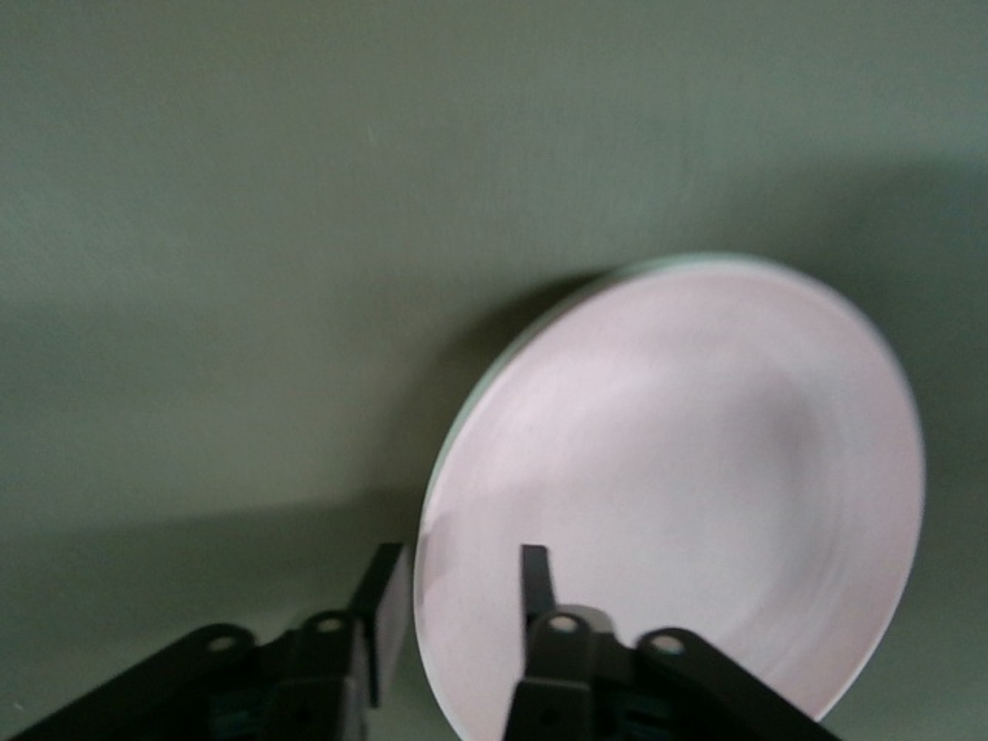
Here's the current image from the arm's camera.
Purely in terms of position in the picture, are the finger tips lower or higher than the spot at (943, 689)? higher
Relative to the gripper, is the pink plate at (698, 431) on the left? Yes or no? no
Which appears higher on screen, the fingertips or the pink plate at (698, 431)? the pink plate at (698, 431)
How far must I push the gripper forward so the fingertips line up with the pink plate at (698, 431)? 1.4 inches
